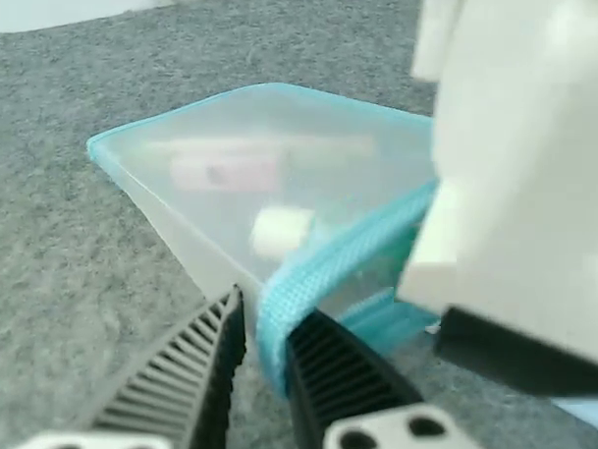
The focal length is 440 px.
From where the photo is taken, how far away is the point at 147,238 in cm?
24.9

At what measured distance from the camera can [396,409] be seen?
82mm

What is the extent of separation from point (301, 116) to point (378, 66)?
0.339ft

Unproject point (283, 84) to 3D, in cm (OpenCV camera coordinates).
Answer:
(-1.2, -10.5, 33.3)

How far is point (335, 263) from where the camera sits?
0.368 ft

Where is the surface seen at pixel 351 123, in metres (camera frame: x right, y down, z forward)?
(0.031, -0.061, 0.266)

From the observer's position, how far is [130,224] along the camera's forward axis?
25.6 centimetres

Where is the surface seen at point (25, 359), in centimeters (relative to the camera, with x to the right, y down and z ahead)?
(-12.9, 6.4, 21.0)

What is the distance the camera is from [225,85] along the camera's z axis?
1.096 feet

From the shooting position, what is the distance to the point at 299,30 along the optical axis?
14.82 inches

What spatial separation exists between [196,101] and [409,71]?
0.161 m

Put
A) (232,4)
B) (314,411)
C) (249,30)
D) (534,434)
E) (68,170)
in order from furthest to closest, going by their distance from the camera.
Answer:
(232,4)
(249,30)
(68,170)
(534,434)
(314,411)

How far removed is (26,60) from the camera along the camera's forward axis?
1.197 feet

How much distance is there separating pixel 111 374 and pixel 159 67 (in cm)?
24.4

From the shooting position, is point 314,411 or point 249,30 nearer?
point 314,411

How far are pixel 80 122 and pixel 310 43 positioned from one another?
0.616 feet

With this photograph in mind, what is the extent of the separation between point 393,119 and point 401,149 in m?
0.034

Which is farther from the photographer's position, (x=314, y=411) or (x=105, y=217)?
(x=105, y=217)

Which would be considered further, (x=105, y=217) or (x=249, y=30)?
(x=249, y=30)

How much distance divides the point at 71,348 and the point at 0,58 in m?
0.288

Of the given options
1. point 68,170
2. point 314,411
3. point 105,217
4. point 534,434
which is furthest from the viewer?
point 68,170

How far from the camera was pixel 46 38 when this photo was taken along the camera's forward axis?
384 mm

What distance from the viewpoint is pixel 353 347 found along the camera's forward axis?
0.331ft
